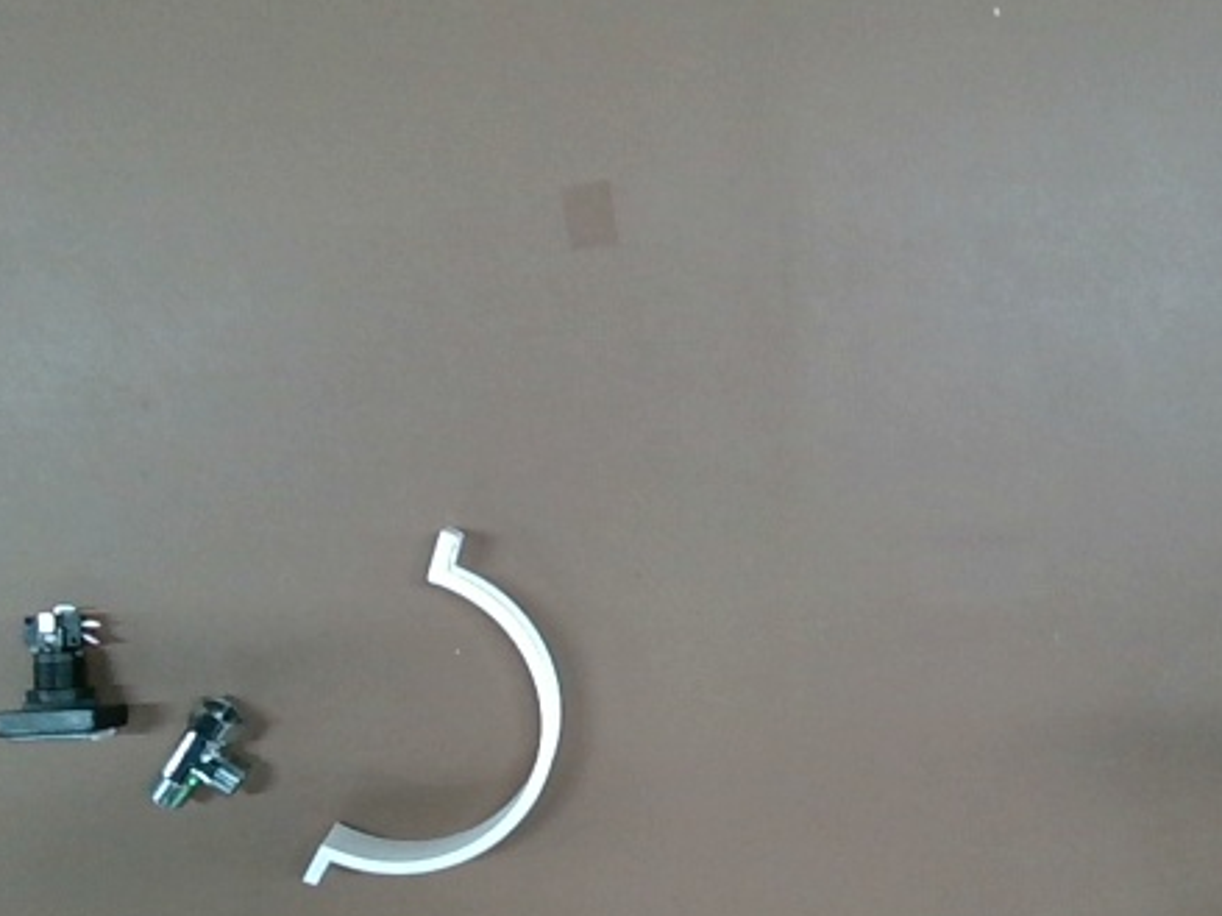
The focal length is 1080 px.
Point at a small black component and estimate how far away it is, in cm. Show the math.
Location: (62, 708)
Edges: (58, 605), (58, 739)
Apparent span = 739 − 605 = 134 px
Physical span ≈ 6.5 cm
Distance from the camera = focal length × physical span ÷ apparent span = 1080 × 6.5 ÷ 134 = 52.4 cm
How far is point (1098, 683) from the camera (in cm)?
56.3
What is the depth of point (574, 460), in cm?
53.5
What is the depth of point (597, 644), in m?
0.550
